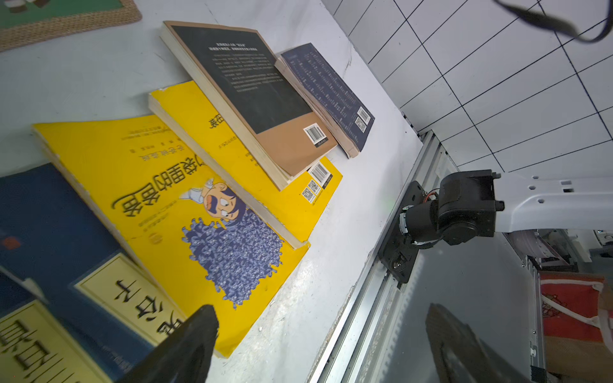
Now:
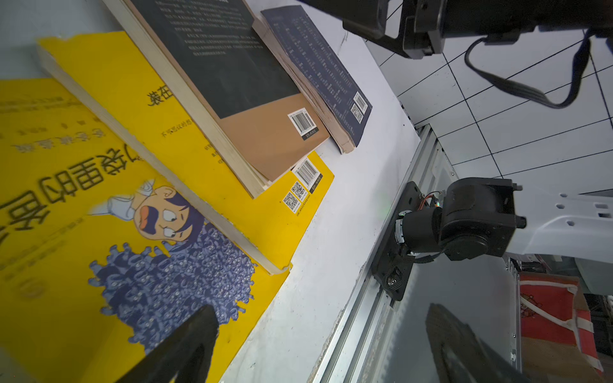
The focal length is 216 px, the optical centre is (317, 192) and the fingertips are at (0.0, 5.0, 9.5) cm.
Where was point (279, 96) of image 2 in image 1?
[296, 115]
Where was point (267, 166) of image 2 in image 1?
[289, 166]
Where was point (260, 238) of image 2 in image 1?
[286, 219]
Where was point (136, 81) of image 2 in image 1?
[201, 112]
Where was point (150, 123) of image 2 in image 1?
[211, 139]
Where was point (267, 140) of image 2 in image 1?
[288, 148]
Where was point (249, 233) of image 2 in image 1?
[278, 214]
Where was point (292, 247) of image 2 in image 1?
[310, 228]
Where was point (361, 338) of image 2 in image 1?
[371, 311]
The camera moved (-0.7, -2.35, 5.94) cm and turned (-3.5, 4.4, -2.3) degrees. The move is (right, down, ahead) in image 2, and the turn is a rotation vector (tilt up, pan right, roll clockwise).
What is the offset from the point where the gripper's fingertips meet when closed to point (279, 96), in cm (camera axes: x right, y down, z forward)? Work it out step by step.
In image 1: (296, 115)
Lens distortion: small
With the camera's turn undone = (296, 115) rotated by (3.5, -4.4, 2.3) degrees = (282, 98)
Disparity in x = 282 - 279 = 3 px, too small to triangulate
Estimated depth ≈ 23.5 cm
Right of the camera ≈ -4.1 cm
Down from the camera ≈ -9.8 cm
From the fingertips = (right, down, depth) - fingertips = (-4.1, -9.8, 23.5) - (0.0, 5.0, 9.5) = (-4.1, -14.8, 14.0) cm
Between the fingers? no
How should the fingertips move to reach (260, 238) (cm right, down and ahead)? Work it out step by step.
In image 1: (286, 219)
Lens distortion: small
With the camera's turn undone = (286, 219) rotated by (3.5, -4.4, 2.3) degrees = (268, 204)
Disparity in y = 204 - 238 = -34 px
Pixels from centre = 204 - 192 = 12 px
Depth = (focal length · move down - pixels from centre · move ahead) / disparity = (216 · (-2.35) - 12 · 5.94) / (-34) = (-507.6 - 71.28) / (-34) = -578.88 / (-34) = 17.0 cm
Right of the camera ≈ -4.5 cm
Down from the camera ≈ 3.4 cm
From the fingertips = (right, down, depth) - fingertips = (-4.5, 3.4, 17.0) - (0.0, 5.0, 9.5) = (-4.5, -1.6, 7.5) cm
Between the fingers? no
